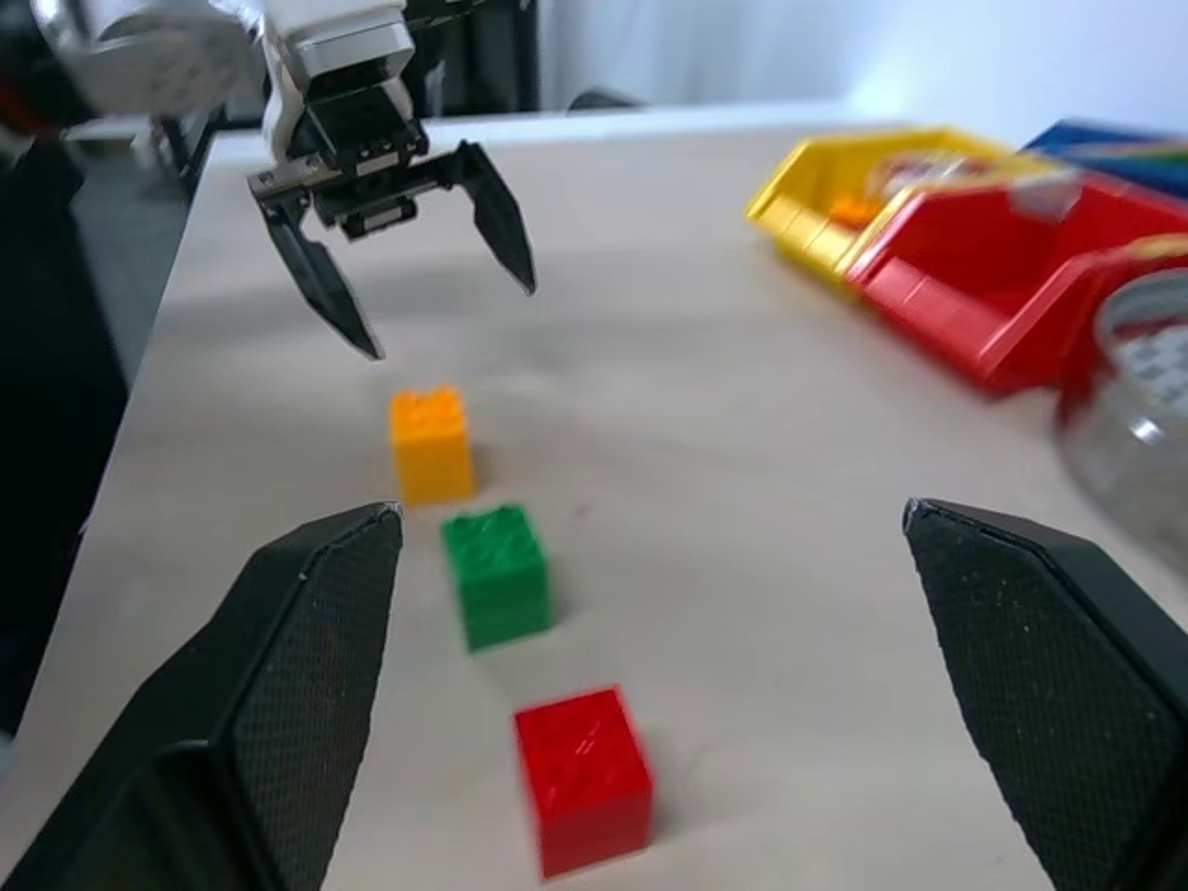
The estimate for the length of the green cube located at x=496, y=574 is two inches.
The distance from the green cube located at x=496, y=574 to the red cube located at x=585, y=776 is three inches.
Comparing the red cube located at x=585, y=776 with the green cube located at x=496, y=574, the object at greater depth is the green cube.
